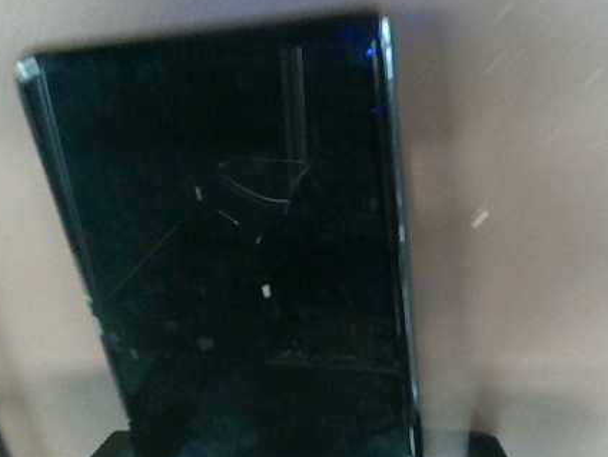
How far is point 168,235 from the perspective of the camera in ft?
0.369

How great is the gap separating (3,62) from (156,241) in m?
0.052

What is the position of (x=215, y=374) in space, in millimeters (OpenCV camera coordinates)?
(-20, 32, 123)

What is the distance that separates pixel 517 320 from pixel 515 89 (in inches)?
2.11

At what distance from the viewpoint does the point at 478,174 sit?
115 millimetres

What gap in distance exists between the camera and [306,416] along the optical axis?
123 mm

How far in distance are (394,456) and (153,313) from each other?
0.062 m

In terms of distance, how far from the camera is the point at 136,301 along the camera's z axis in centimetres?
12.0

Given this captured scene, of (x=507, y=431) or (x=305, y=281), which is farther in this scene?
(x=507, y=431)

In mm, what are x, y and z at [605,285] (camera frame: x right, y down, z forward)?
(69, 13, 120)

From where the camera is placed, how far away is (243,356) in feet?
0.393

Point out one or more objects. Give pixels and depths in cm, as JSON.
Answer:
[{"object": "phone", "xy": [261, 274], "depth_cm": 11.1}]

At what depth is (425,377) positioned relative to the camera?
13.6 centimetres

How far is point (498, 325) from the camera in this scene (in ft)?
0.421

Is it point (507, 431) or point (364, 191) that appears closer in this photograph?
point (364, 191)

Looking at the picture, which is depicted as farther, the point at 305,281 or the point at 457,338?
the point at 457,338

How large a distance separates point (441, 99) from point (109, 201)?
0.069 metres

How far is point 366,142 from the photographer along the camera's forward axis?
0.097m
